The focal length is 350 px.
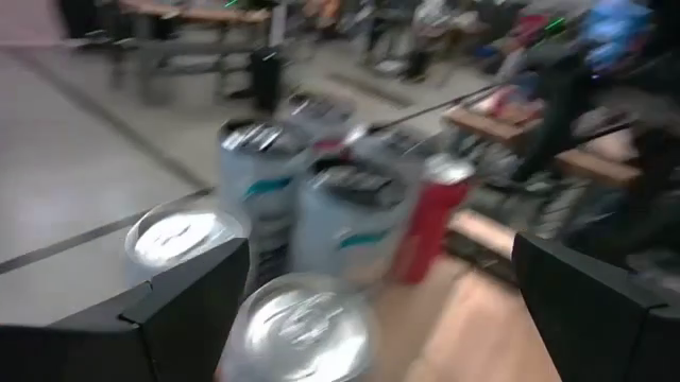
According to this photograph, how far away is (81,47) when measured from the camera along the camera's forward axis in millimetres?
3856

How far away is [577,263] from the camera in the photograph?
0.263ft

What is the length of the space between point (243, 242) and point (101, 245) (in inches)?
72.64

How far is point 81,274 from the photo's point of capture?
143.1cm

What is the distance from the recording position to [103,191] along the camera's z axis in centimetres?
190.6

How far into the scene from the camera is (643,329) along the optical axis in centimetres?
6.2

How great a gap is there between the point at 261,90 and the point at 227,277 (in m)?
3.45

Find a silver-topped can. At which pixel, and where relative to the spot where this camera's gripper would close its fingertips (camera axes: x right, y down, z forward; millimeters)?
(303,328), offset (-26, 37, 32)

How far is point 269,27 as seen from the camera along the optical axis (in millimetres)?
3553

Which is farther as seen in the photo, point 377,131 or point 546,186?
point 546,186

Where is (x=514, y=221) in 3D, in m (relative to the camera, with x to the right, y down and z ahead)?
(1.154, 0.183, 2.290)

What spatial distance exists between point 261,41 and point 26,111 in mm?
2064

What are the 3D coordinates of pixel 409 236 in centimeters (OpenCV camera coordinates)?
(6.1, 3.8, 31.4)

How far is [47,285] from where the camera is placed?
1.35 meters

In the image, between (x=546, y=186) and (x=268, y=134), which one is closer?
(x=268, y=134)

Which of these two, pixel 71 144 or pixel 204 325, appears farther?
pixel 71 144

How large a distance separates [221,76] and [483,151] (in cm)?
263.0

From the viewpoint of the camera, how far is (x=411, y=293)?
0.34m
